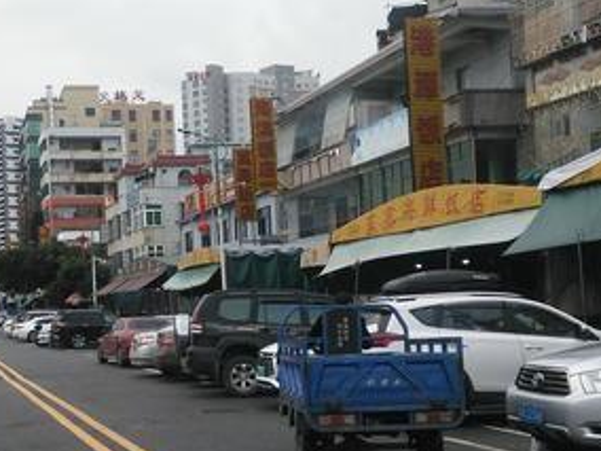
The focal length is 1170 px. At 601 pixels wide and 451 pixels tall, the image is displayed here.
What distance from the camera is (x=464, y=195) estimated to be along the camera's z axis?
23.5m

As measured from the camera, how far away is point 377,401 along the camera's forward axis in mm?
9798

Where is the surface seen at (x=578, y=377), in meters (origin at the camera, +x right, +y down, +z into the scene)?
(2.15, 1.19, 9.33)

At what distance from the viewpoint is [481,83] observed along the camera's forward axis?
108 feet

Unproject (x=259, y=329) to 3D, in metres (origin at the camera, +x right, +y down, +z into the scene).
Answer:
(-0.73, 1.84, 20.71)

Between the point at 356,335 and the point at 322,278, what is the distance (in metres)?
21.6

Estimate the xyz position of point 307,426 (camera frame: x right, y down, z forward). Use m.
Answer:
(0.06, 1.71, 9.90)

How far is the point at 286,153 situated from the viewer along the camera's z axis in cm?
4800

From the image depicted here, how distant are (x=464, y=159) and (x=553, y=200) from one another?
10.5m

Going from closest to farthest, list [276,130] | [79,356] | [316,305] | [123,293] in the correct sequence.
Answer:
1. [316,305]
2. [79,356]
3. [276,130]
4. [123,293]

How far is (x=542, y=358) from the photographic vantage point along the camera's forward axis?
1008cm

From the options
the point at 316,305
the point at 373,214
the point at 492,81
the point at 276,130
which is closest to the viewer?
the point at 316,305

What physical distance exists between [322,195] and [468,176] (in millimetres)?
14225

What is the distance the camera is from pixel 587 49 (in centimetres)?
2699

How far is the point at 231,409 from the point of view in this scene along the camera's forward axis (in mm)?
17900

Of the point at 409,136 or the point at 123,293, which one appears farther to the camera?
the point at 123,293

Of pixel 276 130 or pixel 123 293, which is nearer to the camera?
pixel 276 130

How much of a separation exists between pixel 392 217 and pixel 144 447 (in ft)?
46.9

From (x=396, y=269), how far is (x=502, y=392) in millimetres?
16397

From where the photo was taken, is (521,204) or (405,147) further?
(405,147)

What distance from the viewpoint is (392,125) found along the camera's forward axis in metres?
34.4

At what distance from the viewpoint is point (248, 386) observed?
2054 centimetres

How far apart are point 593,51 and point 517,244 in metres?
8.33
